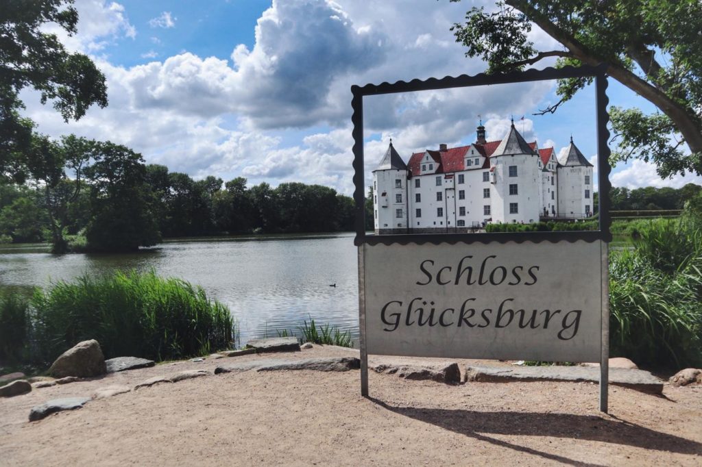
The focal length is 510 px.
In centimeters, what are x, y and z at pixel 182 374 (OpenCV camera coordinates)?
(-187, 157, 565)

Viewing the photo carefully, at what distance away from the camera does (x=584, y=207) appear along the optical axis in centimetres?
1012

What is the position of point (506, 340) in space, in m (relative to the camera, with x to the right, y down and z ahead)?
(1.33, 0.92, 4.35)

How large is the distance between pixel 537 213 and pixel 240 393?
5925 mm

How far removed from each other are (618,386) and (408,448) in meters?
2.53

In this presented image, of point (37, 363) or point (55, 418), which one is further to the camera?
point (37, 363)

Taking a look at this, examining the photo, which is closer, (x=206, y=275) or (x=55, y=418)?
(x=55, y=418)

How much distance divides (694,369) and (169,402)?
543cm

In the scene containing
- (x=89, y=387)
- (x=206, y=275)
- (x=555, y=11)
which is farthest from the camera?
(x=206, y=275)

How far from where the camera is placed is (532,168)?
6.73 meters

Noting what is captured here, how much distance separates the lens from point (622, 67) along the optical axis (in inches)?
414

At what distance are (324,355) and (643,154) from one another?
834 cm

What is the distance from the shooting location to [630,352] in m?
6.28

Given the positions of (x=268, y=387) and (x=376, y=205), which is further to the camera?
(x=376, y=205)

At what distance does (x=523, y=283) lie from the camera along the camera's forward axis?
14.1 feet

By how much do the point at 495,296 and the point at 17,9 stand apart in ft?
55.8

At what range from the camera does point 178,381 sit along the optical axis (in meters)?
5.51

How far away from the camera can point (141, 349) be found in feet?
28.2

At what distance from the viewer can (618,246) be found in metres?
11.1

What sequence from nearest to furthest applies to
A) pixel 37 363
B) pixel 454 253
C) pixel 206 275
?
pixel 454 253 → pixel 37 363 → pixel 206 275

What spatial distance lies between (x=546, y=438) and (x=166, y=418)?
2989 mm

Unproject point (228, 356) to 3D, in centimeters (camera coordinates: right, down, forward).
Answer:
(-181, 182, 749)

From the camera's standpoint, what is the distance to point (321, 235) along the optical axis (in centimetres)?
7600
